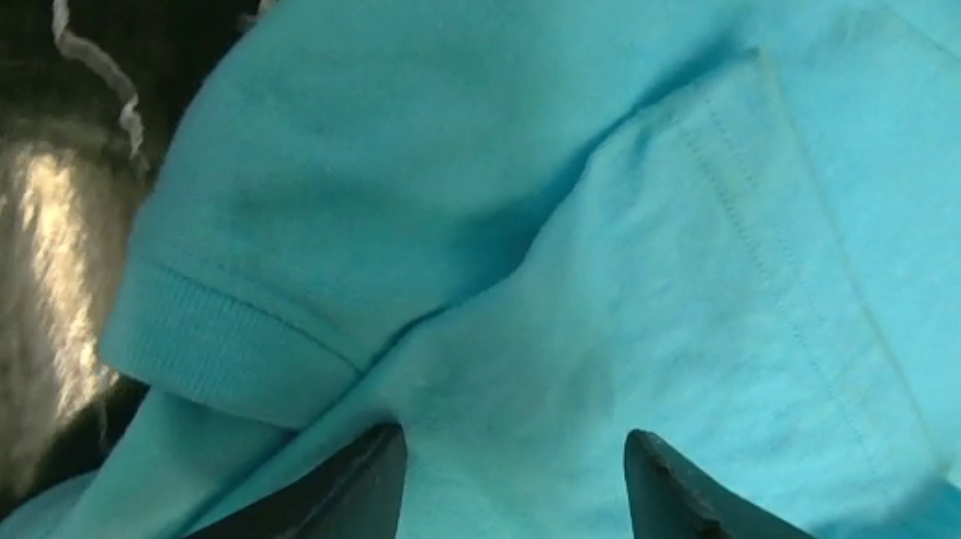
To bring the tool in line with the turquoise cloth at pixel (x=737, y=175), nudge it right.
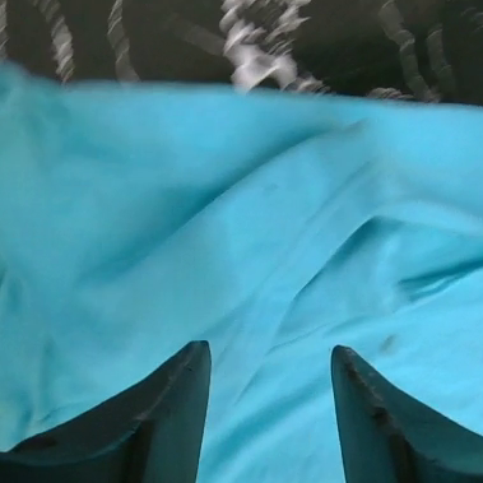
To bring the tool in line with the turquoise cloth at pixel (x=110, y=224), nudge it left.
